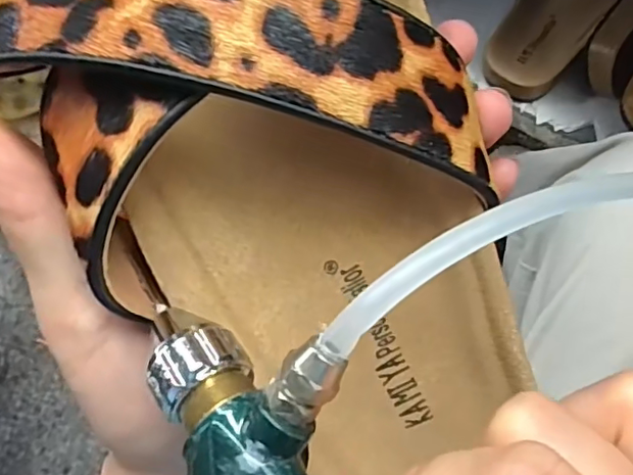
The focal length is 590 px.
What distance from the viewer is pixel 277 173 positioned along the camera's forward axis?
6.12 inches

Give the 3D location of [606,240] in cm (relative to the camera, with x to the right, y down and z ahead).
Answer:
(17.2, 0.2, 33.3)

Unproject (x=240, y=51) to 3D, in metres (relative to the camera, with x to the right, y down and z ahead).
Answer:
(-0.014, -0.035, 0.114)

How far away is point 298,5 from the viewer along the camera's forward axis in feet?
0.39

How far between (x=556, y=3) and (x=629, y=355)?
33.7cm

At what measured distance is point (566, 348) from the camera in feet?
1.17

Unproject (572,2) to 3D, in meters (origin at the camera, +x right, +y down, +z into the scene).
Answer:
(0.230, -0.212, 0.500)

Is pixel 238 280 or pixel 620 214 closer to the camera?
pixel 238 280

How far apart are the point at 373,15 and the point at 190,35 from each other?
0.124 feet

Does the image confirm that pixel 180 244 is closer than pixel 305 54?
No

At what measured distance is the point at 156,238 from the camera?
150 millimetres

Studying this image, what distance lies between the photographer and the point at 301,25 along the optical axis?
4.69 inches

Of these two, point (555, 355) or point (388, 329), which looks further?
point (555, 355)

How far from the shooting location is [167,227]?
15.1 cm

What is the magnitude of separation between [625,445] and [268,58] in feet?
0.33

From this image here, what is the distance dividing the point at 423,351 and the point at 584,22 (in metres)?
0.44

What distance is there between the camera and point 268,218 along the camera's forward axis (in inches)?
6.17

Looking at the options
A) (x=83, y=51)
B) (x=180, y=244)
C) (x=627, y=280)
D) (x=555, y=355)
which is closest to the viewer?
(x=83, y=51)

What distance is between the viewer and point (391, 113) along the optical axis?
0.12 m

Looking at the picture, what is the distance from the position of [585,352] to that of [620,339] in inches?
0.99

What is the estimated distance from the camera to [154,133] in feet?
0.39

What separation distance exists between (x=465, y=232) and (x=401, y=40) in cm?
4.4

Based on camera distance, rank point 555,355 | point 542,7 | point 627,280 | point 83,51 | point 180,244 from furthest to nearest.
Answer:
point 542,7 > point 555,355 > point 627,280 > point 180,244 > point 83,51
